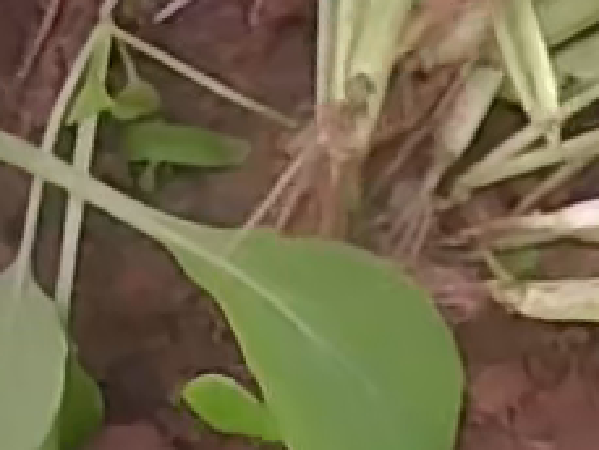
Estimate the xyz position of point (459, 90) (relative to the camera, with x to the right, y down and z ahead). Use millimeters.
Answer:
(42, -36, 406)

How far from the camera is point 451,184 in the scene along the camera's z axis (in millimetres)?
413

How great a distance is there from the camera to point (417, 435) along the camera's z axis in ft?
1.28

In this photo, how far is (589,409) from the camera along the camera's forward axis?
1.336 ft

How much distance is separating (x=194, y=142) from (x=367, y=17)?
0.249 feet

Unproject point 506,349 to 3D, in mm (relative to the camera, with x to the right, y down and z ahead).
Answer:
(56, 34, 411)

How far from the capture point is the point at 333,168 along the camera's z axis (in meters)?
0.38

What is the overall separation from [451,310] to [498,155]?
0.149ft

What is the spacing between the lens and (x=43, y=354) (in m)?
0.38

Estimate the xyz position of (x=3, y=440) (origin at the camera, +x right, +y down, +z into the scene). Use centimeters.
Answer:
(-7.5, 5.5, 36.7)

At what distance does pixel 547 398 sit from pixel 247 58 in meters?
0.13

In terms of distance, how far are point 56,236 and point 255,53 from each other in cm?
8.4

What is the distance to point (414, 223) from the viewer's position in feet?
1.36

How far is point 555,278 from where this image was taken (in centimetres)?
40.7

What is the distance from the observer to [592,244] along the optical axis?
40.6cm

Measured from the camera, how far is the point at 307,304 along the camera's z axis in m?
0.37
